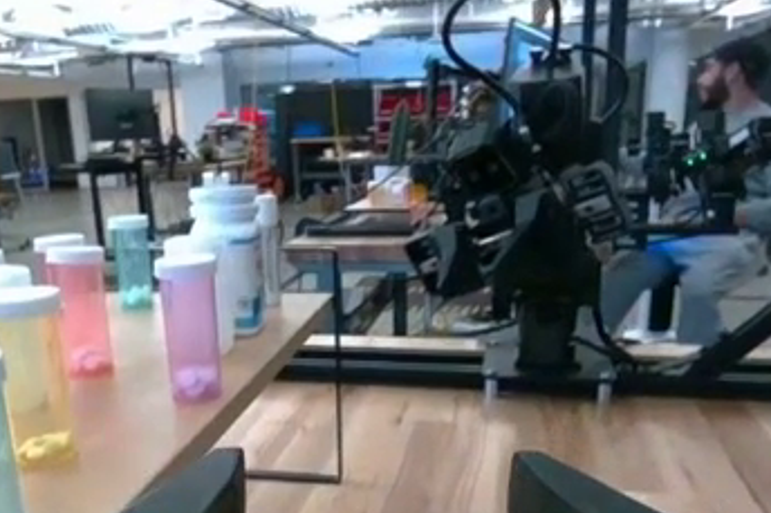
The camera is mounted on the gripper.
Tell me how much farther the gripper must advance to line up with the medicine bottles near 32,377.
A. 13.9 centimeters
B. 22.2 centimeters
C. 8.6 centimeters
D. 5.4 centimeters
A
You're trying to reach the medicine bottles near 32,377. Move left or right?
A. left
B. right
A
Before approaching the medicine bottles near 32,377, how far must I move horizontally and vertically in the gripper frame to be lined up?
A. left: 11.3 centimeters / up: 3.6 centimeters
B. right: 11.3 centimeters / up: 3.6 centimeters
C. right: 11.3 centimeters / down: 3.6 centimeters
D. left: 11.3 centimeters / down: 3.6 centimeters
D
